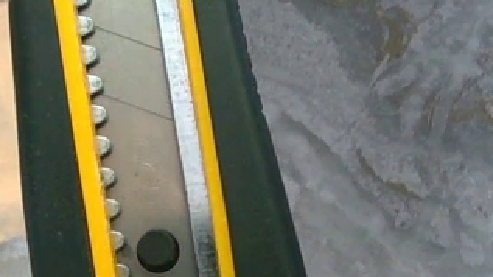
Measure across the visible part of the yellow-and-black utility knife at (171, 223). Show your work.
Physical span ~ 3.2 cm
Edge pixels: (28, 234), (289, 215)
Span in pixels = sqrt((289 - 28)**2 + (234 - 215)**2) = 262 px
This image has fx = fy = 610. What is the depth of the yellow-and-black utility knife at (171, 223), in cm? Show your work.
Distance from the camera = focal length * physical span / span in pixels = 610 * 3.2 / 262 = 7.5 cm
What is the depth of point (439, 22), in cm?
32.1
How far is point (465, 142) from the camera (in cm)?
30.4
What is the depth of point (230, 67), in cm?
7.6
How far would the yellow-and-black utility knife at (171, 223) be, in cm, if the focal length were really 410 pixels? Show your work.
Distance from the camera = focal length * physical span / span in pixels = 410 * 3.2 / 262 = 5.0 cm
